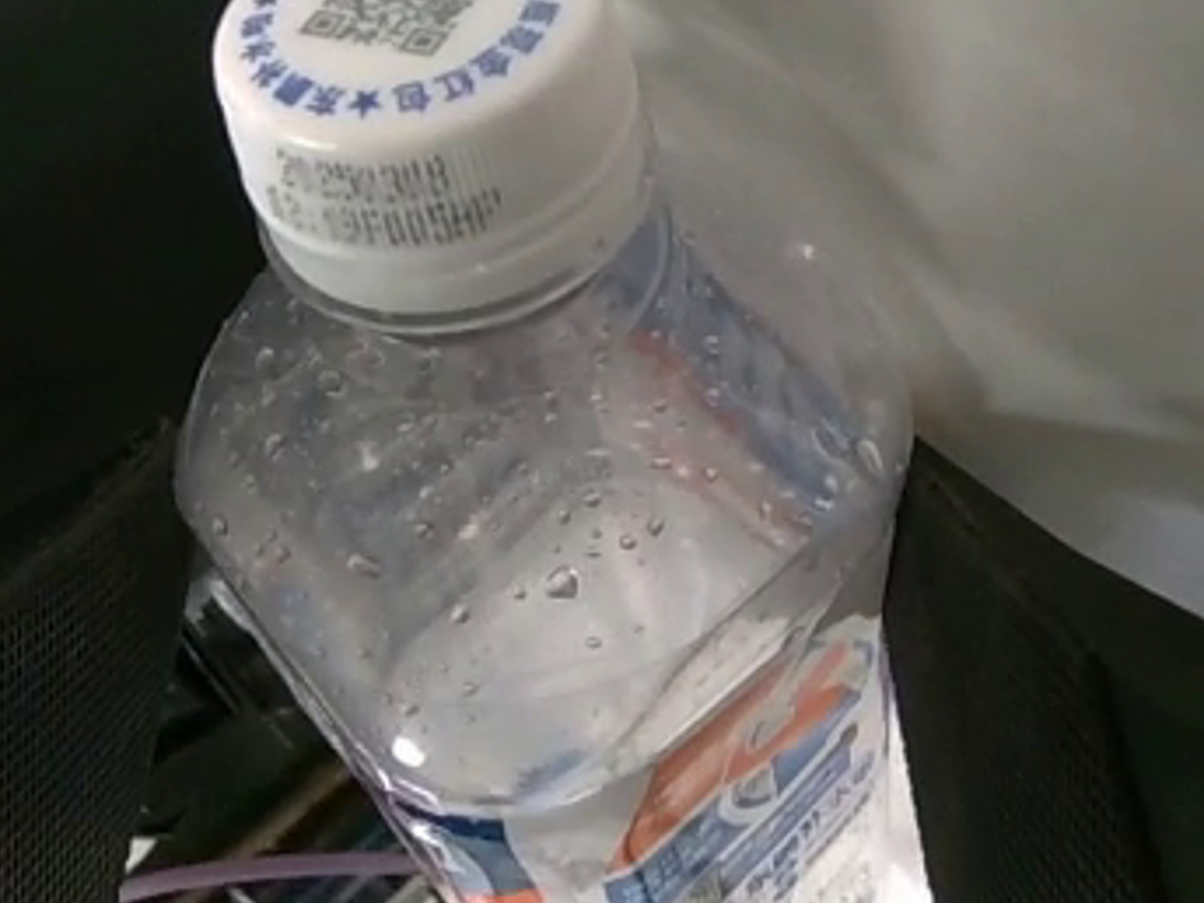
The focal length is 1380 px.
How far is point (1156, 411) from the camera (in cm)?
11.3
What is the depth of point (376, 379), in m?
0.11
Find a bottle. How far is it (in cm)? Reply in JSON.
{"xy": [544, 439], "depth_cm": 11.2}
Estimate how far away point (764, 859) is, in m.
0.14
